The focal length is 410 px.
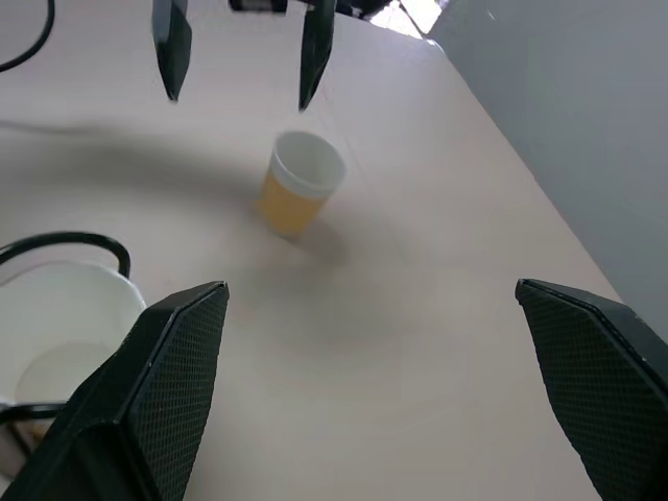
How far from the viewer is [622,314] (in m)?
0.073

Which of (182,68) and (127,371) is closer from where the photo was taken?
(127,371)

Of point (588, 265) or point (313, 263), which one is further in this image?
point (588, 265)

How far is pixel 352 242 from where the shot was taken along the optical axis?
1.470 feet

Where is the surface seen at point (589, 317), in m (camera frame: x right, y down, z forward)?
(0.048, 0.013, 0.075)

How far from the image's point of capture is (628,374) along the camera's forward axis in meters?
0.064

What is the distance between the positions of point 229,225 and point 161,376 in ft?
1.087

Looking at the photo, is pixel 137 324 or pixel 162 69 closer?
pixel 137 324

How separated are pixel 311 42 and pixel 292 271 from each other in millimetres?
214

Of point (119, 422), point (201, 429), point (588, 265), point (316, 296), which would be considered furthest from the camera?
point (588, 265)

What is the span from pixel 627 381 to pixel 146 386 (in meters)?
0.074

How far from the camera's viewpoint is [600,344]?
0.234ft

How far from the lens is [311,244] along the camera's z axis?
42.1cm

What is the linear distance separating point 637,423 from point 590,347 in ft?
0.047

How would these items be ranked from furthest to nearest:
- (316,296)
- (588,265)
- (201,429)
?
1. (588,265)
2. (316,296)
3. (201,429)

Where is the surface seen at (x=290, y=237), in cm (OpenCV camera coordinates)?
(-3.8, -1.2, 41.4)

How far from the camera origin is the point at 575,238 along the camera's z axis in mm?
705

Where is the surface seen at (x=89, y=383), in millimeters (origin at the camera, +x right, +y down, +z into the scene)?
(-37, 21, 62)

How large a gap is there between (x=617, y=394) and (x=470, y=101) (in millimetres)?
892

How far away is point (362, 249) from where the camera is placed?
0.449 m

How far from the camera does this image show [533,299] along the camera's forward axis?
95mm

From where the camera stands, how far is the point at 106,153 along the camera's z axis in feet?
1.234
